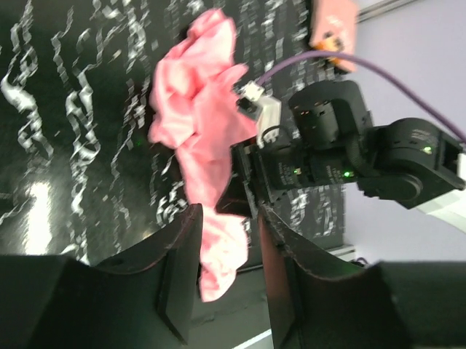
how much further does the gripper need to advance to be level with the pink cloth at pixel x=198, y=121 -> Approx. 21.6 cm
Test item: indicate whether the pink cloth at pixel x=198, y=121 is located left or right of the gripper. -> Left
